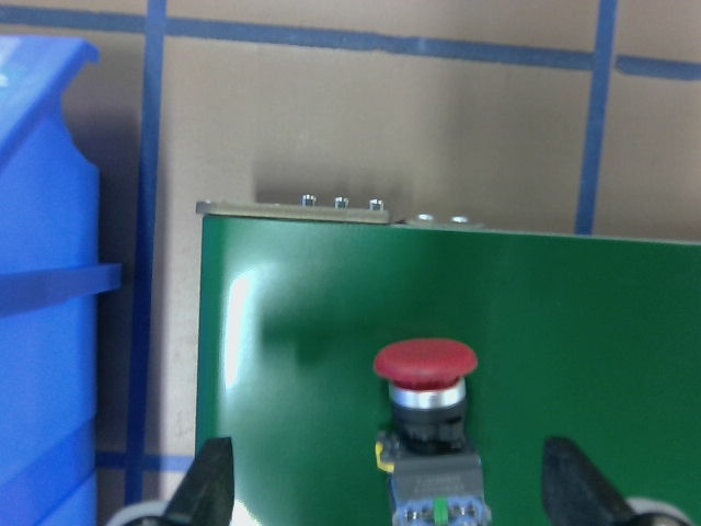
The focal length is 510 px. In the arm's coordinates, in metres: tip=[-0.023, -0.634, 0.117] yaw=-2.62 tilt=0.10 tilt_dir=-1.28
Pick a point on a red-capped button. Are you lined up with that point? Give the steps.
Red-capped button: pixel (422, 364)
Where the gripper would land: (380, 397)
Offset right in the image: about 0.017 m
Offset up in the image: about 0.015 m
Image right, in the arm's axes = (cos(yaw), sin(yaw)) = (cos(-2.62), sin(-2.62)) = (-0.867, -0.498)
Image up, in the arm's axes = (-sin(yaw), cos(yaw)) = (0.498, -0.867)
Move = offset right * image right + offset up * image up = 0.017 * (-0.867, -0.498) + 0.015 * (0.498, -0.867) = (-0.007, -0.021) m
Target = tip + move = (-0.023, -0.634) + (-0.007, -0.021) = (-0.030, -0.655) m
Length of the move = sqrt((-0.007)^2 + (-0.021)^2) = 0.022 m
Lined up (within 0.02 m)? 0.022 >= 0.02, so no
